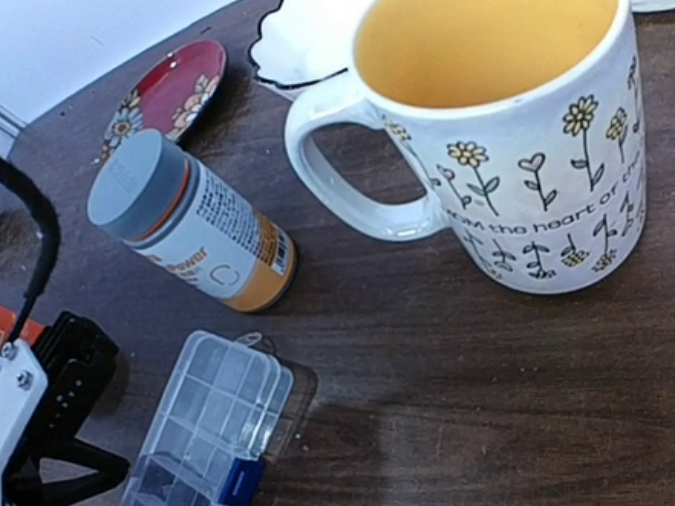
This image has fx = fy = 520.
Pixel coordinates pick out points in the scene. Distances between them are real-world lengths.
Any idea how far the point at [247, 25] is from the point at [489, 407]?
Around 41.7 cm
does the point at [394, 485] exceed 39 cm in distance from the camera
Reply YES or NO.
NO
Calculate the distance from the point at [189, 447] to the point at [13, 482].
Around 9.7 cm
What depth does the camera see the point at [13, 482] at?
Around 17.7 cm
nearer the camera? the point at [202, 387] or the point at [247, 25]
The point at [202, 387]
